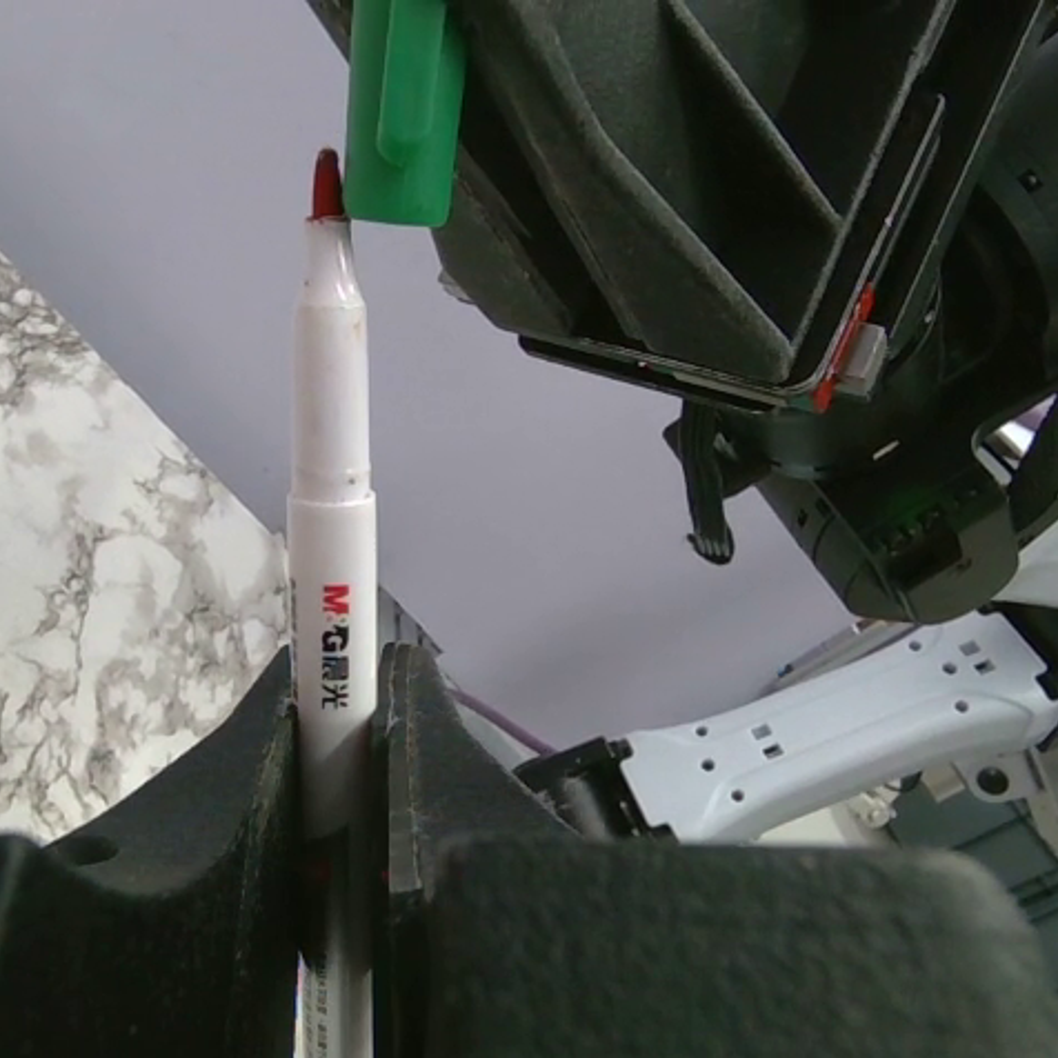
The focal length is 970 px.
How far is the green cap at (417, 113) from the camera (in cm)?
8.9
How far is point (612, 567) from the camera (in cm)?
75.4
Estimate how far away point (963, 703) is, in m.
0.433
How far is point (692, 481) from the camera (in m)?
0.259
